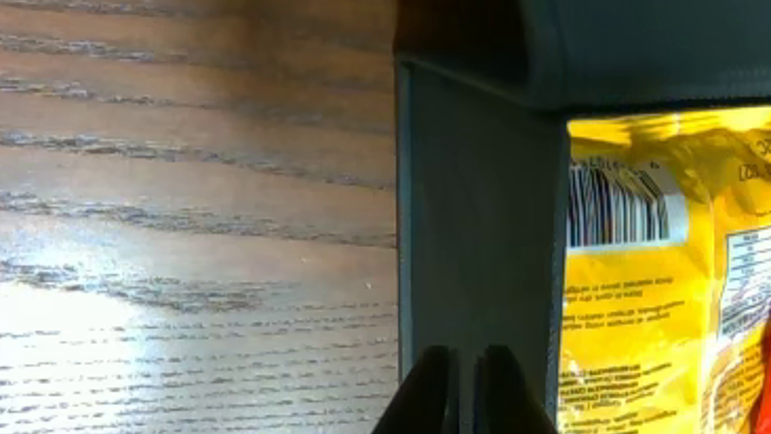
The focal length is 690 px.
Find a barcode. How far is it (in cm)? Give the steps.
Position in the image: (628, 207)
Edge pixels: (625, 165), (625, 243)
Span in the image = 243 - 165 = 78 px
Actual span ≈ 1.7 cm
Depth = focal length × actual span / span in the image = 690 × 1.7 / 78 = 15.0 cm
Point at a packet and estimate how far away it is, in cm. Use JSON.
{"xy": [702, 192], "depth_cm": 15.2}
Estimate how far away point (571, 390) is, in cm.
14.6
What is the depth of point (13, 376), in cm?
15.4
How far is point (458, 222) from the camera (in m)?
0.14
